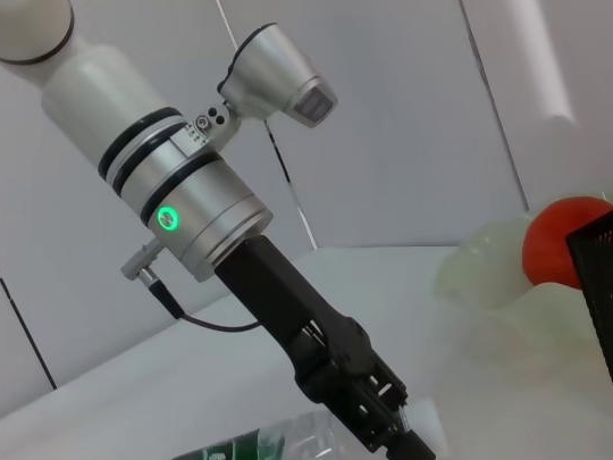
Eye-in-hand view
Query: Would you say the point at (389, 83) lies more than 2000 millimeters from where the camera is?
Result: Nope
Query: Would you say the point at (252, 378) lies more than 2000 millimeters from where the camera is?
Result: Nope
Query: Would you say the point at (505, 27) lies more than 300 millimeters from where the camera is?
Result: Yep
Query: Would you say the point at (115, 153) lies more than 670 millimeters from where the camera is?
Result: Nope
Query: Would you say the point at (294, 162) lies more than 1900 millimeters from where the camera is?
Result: Nope
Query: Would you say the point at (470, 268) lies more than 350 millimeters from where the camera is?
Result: Yep
